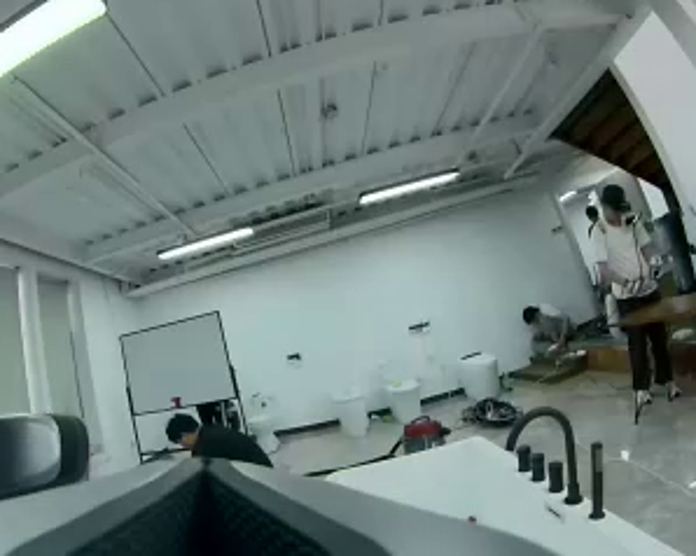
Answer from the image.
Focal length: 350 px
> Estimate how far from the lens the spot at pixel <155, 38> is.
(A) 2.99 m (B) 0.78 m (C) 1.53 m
C
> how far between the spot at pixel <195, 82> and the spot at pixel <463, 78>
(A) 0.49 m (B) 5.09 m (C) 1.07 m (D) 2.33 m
D
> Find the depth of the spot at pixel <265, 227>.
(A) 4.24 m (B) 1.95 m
A
